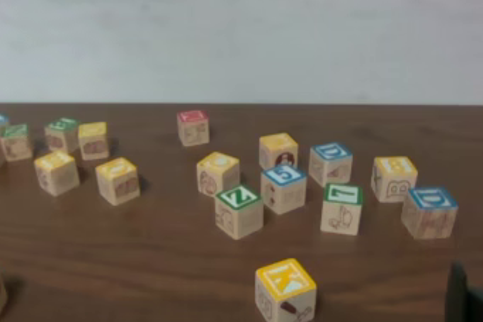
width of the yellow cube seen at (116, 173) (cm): 4
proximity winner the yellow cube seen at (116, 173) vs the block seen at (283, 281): block
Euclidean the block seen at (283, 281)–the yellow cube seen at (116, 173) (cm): 19
